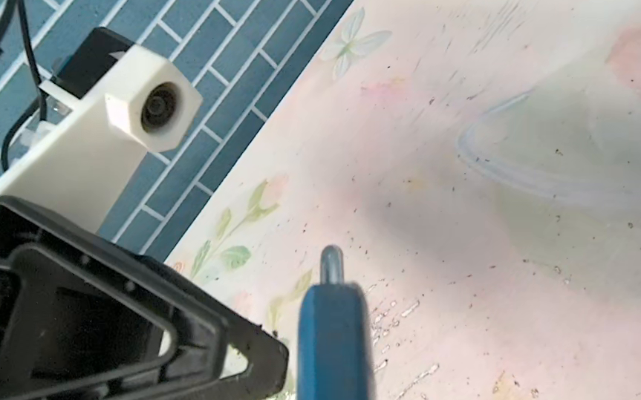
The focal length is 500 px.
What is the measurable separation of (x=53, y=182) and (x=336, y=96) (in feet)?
1.407

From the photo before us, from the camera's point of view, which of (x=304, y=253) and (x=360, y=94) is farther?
(x=360, y=94)

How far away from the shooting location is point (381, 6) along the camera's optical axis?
608 millimetres

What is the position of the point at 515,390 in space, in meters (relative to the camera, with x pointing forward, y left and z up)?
(0.298, -0.113, -0.102)

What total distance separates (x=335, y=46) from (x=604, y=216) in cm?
40.8

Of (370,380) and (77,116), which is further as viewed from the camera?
(77,116)

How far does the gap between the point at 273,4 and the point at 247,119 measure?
154mm

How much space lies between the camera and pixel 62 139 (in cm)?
17.4

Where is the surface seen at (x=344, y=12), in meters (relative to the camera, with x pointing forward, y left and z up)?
(0.660, -0.033, 0.237)

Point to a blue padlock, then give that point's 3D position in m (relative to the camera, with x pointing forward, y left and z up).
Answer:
(334, 346), at (0.085, -0.002, -0.022)

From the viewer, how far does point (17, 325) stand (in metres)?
0.145

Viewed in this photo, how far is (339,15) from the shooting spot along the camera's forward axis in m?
0.722

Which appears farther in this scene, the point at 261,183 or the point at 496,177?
the point at 261,183

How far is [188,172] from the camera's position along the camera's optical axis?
0.688 metres

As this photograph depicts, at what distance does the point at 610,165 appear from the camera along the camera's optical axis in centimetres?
32.3

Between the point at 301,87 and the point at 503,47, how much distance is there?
0.904ft

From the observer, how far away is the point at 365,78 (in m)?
0.554

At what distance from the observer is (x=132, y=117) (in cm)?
17.8
